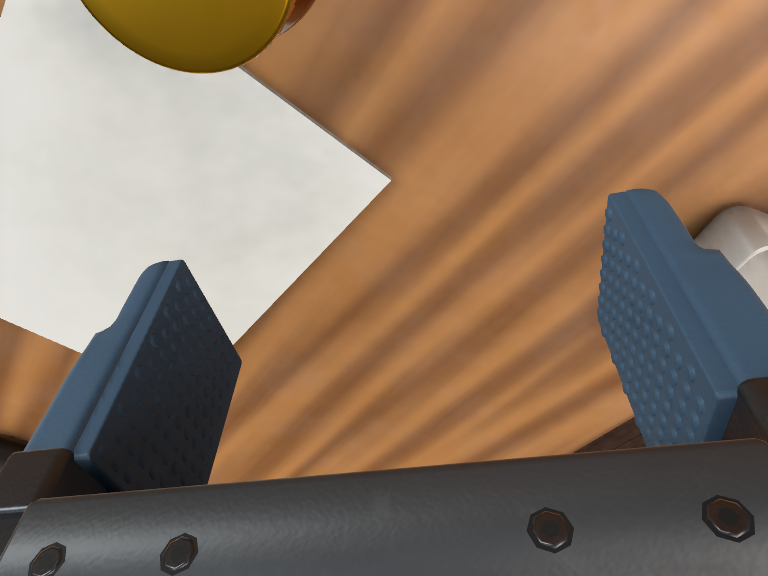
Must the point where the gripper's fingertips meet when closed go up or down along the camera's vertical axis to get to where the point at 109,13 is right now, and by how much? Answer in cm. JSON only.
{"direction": "up", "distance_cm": 5.8}

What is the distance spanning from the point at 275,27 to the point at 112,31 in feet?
0.115

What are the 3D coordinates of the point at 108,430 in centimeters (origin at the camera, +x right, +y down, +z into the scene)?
(-4.8, 2.5, 9.3)

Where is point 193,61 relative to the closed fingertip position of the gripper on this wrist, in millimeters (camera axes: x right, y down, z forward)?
(-46, -50, -12)

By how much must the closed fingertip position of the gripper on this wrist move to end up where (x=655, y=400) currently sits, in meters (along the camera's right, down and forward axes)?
(0.046, 0.020, -0.034)

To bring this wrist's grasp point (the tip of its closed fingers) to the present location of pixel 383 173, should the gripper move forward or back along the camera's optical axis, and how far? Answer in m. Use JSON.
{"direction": "forward", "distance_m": 0.118}

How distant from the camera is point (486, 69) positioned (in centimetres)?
21.8

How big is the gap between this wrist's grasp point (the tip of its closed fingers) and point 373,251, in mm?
152

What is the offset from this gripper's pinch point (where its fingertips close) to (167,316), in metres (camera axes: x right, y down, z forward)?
(-0.050, 0.006, -0.016)

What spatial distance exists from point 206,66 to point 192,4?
0.041ft

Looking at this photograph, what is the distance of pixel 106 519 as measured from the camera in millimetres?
70

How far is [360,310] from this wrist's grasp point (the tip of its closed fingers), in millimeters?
181

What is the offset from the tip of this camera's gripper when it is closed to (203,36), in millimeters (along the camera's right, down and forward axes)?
(-42, -54, -16)

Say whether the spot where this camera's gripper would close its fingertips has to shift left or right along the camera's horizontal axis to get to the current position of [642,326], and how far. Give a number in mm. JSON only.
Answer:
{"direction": "right", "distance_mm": 44}

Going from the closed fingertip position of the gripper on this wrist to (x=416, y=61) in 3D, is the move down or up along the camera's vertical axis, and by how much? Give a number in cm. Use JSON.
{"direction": "up", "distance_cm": 9.2}

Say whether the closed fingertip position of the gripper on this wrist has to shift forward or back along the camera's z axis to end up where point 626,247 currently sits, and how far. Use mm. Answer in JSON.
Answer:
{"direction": "back", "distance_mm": 27}

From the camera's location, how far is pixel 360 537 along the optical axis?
0.201ft

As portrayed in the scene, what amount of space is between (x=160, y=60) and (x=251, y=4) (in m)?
0.025

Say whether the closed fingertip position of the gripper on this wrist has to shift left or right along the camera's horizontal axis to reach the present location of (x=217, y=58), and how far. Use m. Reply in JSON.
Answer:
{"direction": "left", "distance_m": 0.040}

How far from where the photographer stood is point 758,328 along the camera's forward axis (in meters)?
0.079
